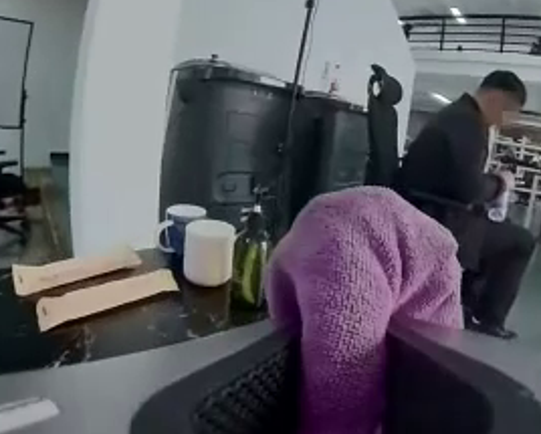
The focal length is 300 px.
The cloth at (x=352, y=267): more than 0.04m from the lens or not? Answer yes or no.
Yes
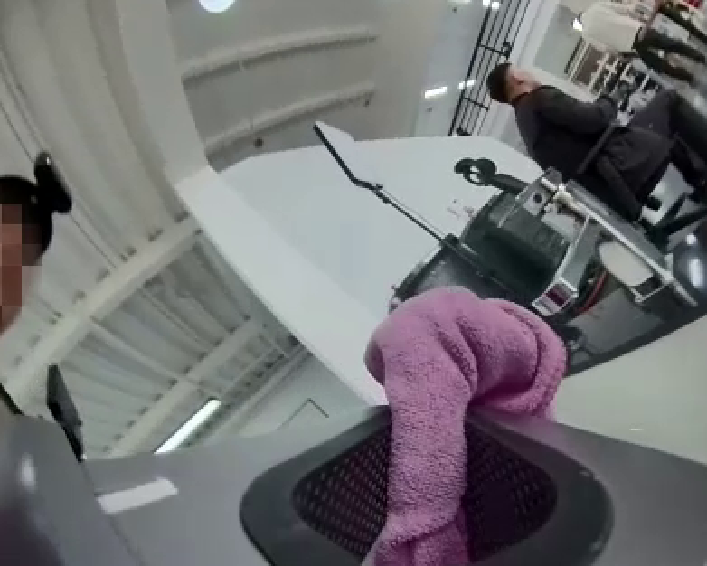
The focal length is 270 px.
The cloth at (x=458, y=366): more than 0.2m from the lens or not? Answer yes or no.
No
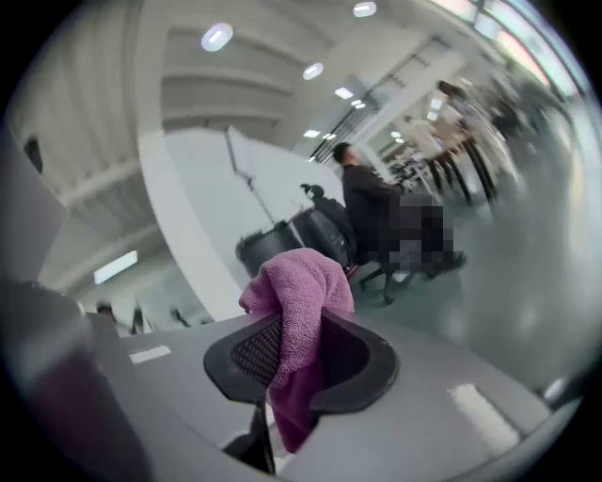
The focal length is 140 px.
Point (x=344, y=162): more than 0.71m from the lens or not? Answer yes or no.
Yes
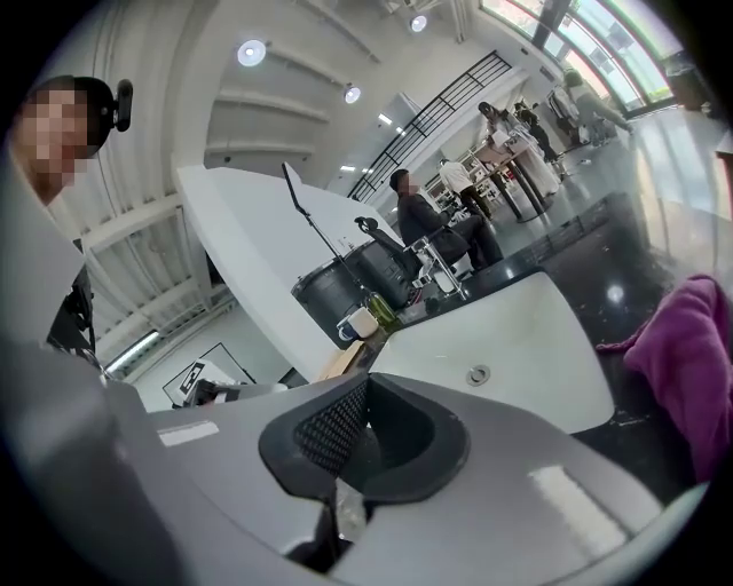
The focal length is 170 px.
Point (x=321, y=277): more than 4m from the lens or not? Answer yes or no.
No
